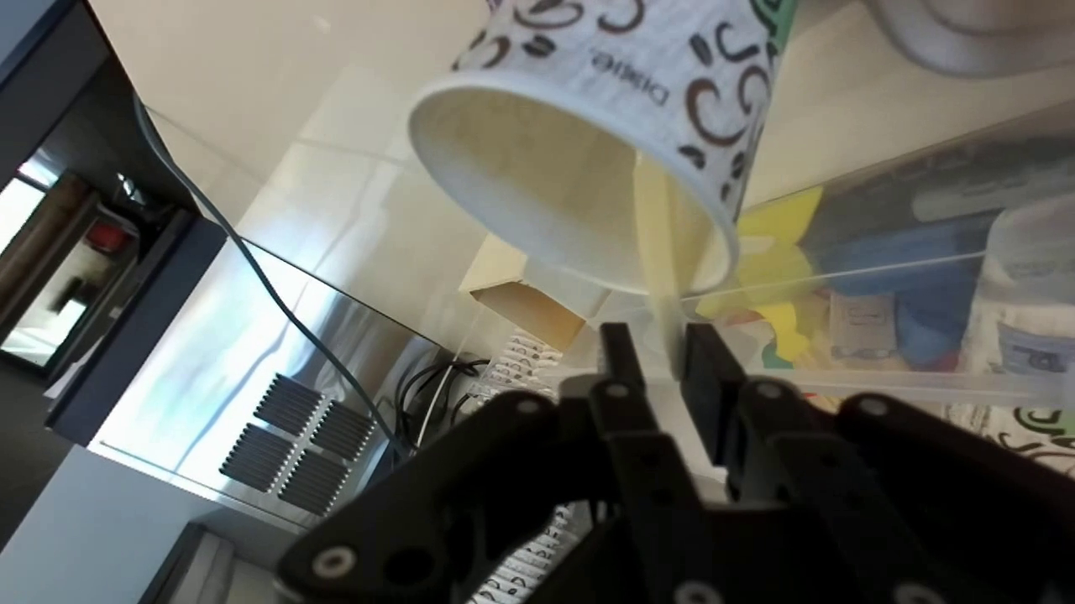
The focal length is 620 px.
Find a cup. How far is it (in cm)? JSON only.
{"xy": [591, 82], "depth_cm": 11.6}
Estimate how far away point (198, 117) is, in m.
0.63
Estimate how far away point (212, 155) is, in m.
0.73
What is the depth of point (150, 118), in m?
0.70
